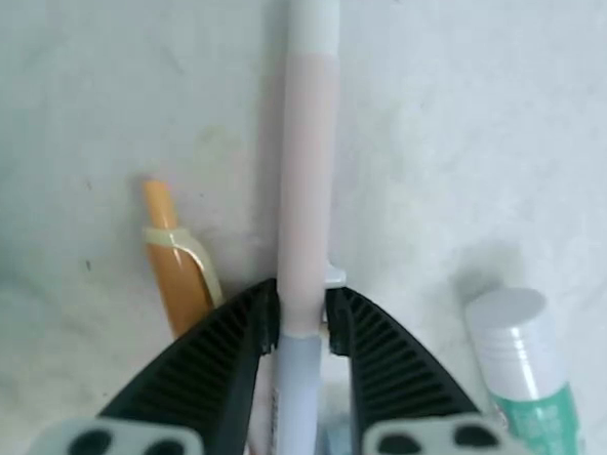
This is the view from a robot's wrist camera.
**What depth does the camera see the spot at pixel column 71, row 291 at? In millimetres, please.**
118 millimetres

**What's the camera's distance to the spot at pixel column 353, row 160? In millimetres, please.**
114 millimetres

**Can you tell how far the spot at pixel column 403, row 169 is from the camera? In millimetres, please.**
115 millimetres

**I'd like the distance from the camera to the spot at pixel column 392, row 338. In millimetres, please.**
102 millimetres

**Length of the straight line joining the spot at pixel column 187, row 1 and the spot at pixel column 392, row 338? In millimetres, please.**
87 millimetres

